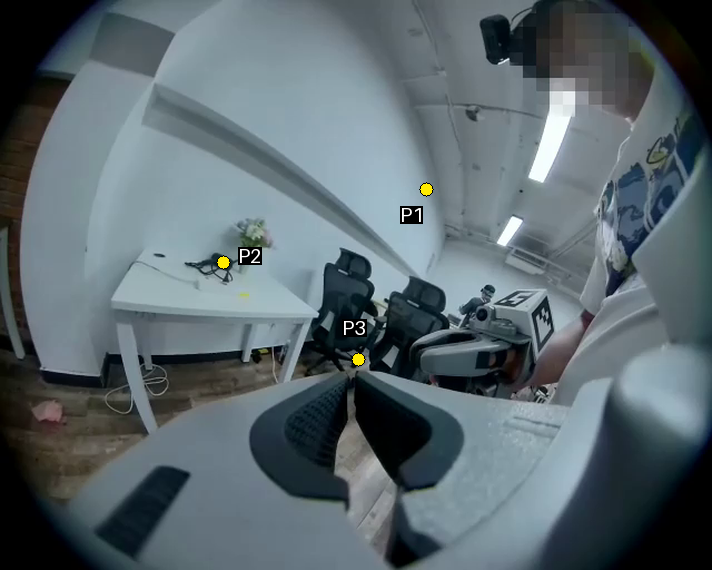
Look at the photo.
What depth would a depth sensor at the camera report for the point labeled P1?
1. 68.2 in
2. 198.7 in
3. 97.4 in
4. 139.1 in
3
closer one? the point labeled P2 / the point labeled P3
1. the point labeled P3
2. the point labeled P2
2
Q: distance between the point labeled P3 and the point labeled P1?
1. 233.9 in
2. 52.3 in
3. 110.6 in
3
